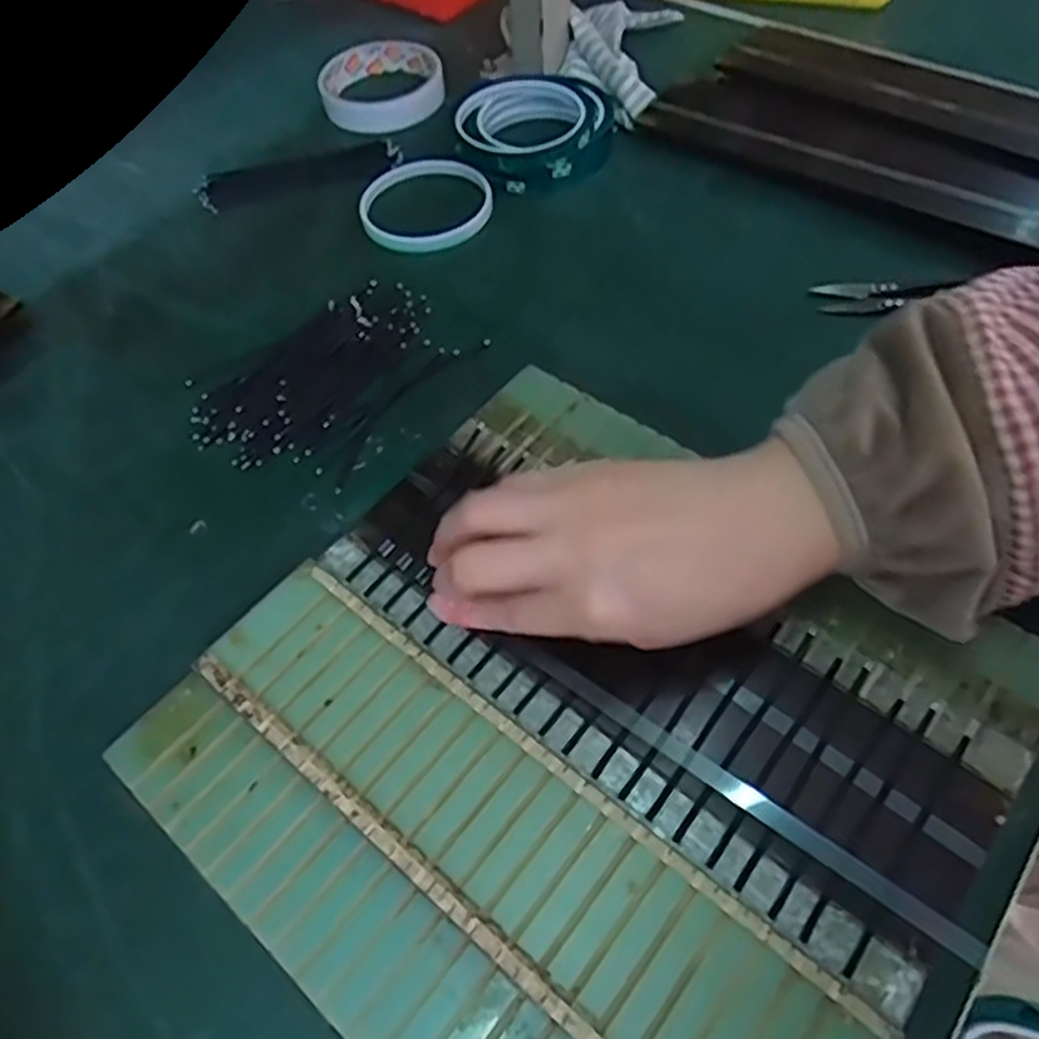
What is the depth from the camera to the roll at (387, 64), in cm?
56.1
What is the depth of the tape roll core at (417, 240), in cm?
48.3
